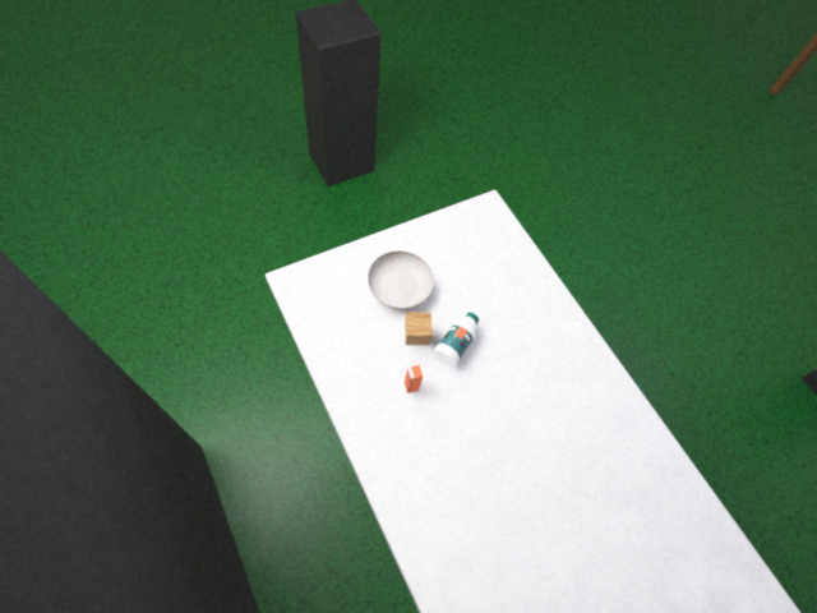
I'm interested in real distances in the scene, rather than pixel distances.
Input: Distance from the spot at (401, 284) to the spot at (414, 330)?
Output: 139mm
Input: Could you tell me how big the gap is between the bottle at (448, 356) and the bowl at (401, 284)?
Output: 74mm
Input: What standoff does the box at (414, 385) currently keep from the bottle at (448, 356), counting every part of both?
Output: 60mm
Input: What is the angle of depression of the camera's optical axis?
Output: 62°
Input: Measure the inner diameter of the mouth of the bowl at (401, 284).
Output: 135mm
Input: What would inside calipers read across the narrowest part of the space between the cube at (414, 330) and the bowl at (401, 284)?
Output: 18mm
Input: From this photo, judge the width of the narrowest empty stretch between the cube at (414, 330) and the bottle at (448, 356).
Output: 16mm
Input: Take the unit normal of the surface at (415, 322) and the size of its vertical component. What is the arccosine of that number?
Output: 0°
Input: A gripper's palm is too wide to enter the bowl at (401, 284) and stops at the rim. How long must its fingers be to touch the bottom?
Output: 33mm
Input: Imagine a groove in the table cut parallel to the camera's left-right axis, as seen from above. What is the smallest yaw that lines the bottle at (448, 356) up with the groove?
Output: 56°
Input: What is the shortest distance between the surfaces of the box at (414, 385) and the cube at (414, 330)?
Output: 72mm
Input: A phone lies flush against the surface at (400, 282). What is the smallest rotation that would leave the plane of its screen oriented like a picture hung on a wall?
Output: 90°
